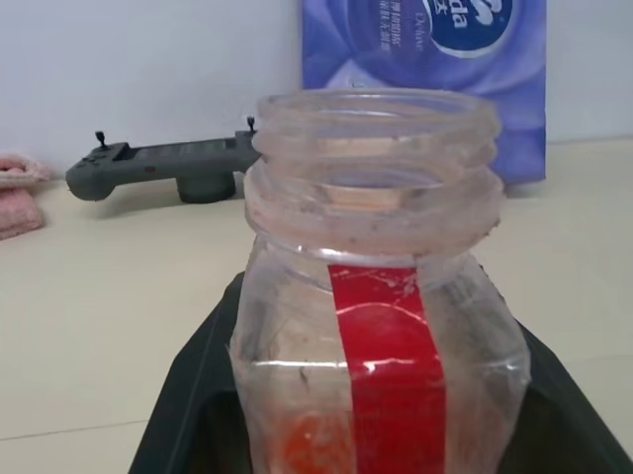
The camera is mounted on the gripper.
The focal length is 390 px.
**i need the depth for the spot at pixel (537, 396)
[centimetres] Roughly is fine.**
Roughly 6 centimetres from the viewpoint.

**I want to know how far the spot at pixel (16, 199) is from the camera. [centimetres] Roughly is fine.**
I'd say 45 centimetres.

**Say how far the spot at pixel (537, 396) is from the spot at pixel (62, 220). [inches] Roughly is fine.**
Approximately 19 inches.

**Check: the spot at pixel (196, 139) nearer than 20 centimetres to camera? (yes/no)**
no

